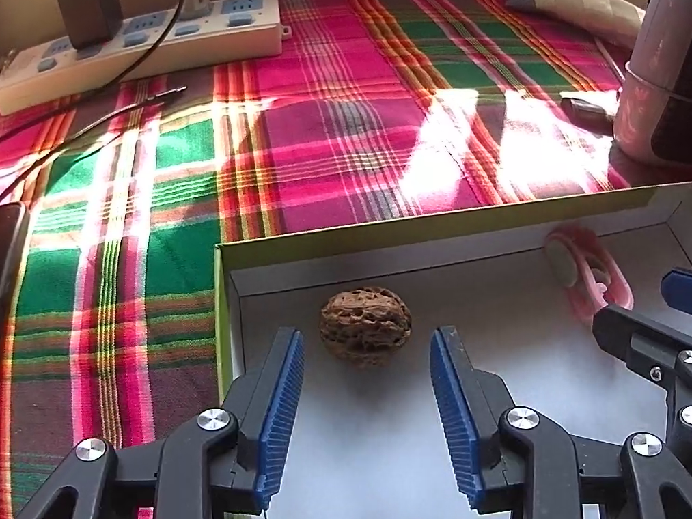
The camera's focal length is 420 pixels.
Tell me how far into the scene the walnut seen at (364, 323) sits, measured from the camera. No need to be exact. I'd estimate 13cm.
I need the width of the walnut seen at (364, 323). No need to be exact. Around 3cm across.
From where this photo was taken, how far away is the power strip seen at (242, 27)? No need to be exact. About 27cm from the camera.
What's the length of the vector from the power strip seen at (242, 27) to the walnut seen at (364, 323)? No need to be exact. It comes to 24cm.
